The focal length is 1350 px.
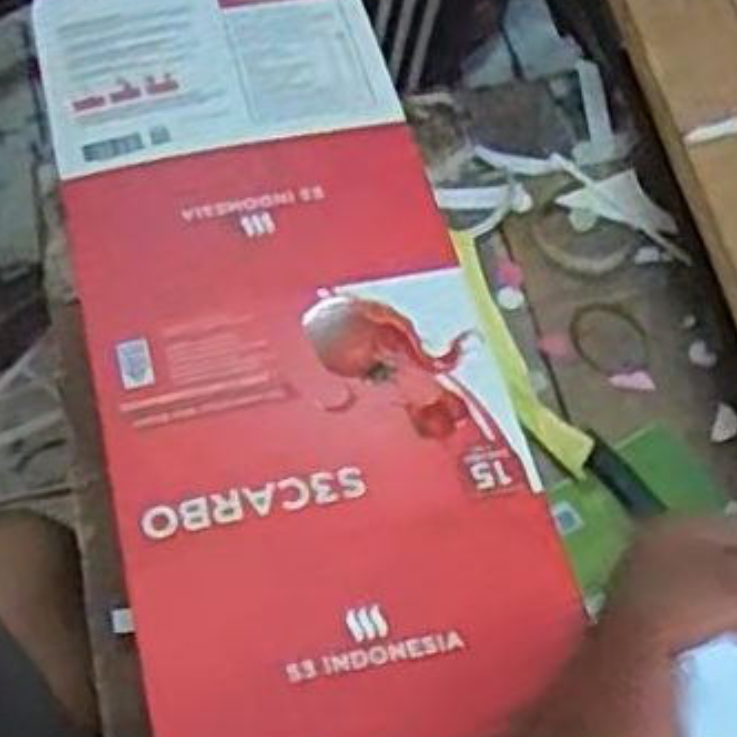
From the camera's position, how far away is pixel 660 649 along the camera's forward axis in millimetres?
262

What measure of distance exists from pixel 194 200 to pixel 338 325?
0.087m

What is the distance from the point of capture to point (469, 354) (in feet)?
1.640

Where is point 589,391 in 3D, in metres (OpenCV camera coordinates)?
(0.093, 0.010, 0.574)

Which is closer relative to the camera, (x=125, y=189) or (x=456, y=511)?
(x=456, y=511)

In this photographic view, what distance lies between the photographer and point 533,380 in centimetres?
57.3

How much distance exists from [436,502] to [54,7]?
0.304m

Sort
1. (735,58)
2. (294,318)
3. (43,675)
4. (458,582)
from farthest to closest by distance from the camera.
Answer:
1. (43,675)
2. (735,58)
3. (294,318)
4. (458,582)

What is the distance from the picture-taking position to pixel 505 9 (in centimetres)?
184.5

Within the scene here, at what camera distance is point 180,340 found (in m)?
0.500

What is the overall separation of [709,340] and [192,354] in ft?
0.748

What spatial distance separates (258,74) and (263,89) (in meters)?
0.011

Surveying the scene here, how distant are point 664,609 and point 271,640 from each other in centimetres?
19.8

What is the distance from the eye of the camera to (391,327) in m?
0.506

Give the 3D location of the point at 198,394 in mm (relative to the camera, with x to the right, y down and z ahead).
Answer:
(-62, 9, 490)

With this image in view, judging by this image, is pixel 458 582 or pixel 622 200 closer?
pixel 458 582

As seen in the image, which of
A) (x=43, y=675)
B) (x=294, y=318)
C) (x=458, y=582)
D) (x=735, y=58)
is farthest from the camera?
(x=43, y=675)

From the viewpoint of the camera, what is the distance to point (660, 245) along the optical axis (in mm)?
615

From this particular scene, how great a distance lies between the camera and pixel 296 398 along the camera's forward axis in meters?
0.491

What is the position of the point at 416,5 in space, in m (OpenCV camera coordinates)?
(0.041, -0.314, 1.179)

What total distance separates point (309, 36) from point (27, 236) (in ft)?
3.596

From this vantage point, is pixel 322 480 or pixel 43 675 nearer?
pixel 322 480

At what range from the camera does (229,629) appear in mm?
440
